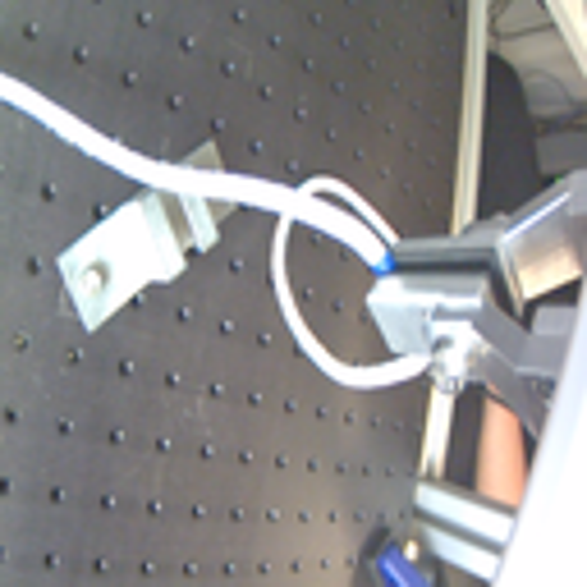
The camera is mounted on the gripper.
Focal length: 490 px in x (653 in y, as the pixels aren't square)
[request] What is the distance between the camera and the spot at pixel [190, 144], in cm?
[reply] 23.3 cm
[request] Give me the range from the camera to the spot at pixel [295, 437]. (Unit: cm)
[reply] 28.1 cm
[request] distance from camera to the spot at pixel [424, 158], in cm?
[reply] 34.5 cm
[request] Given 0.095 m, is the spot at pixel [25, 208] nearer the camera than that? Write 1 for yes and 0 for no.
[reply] 0
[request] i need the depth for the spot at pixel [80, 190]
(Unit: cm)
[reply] 20.2 cm
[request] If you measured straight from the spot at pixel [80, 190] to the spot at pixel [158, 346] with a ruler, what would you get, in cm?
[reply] 6.6 cm
